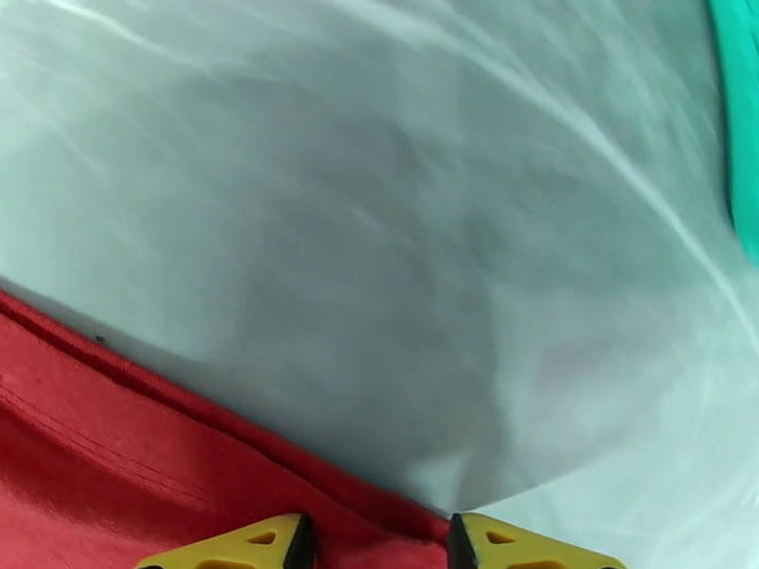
[request] To get my fingers lined up with the dark red T-shirt at (80, 465), which way and how far do I move sideways?
[reply] Left: 6.7 centimetres
[request] In the gripper's camera frame: up or down to point at the dark red T-shirt at (80, 465)?
[reply] Up
